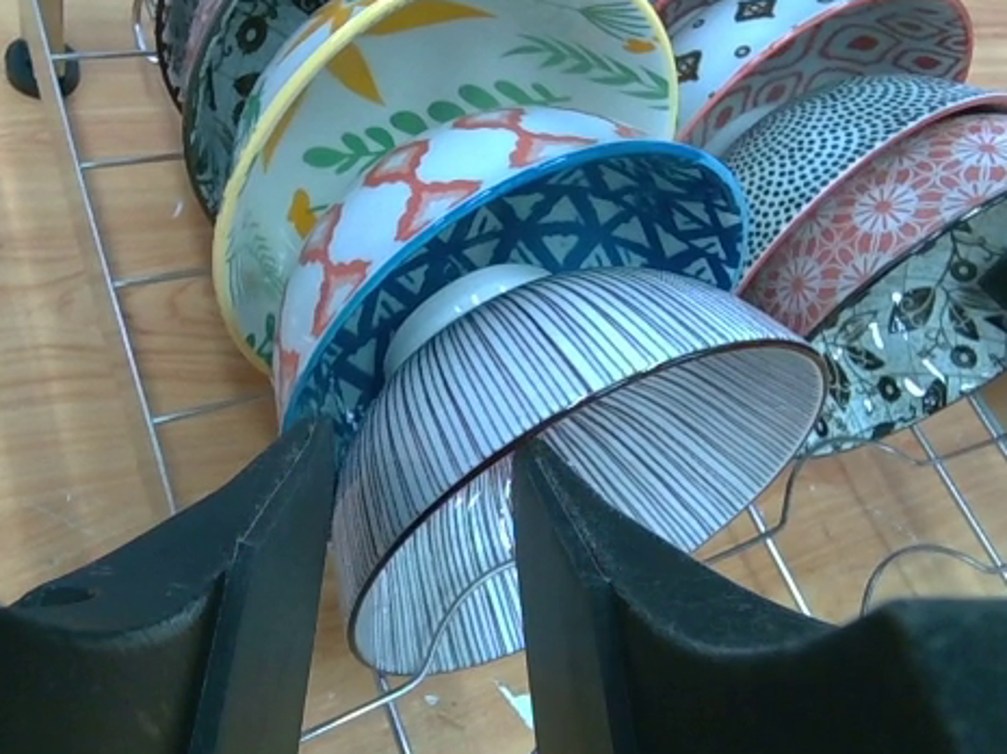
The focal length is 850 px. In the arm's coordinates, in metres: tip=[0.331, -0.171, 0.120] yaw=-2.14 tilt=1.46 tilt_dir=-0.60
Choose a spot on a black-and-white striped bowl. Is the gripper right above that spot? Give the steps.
Black-and-white striped bowl: at (657, 410)
Spot straight below the gripper: (422, 448)
Error right in the image ≈ 0.063 m
Error up in the image ≈ 0.031 m
Image right, in the arm's axes = (cos(yaw), sin(yaw)) = (cos(-2.14), sin(-2.14)) = (-0.539, -0.842)
Image up, in the arm's axes = (-sin(yaw), cos(yaw)) = (0.842, -0.539)
Move = error right × image right + error up × image up = 0.063 × (-0.539, -0.842) + 0.031 × (0.842, -0.539) = (-0.008, -0.070) m
Goal = tip + move = (0.331, -0.171) + (-0.008, -0.070) = (0.323, -0.241) m
Length of the move = √((-0.008)² + (-0.070)²) = 0.070 m
Lined up (within 0.02 m)? 0.070 ≥ 0.02, so no
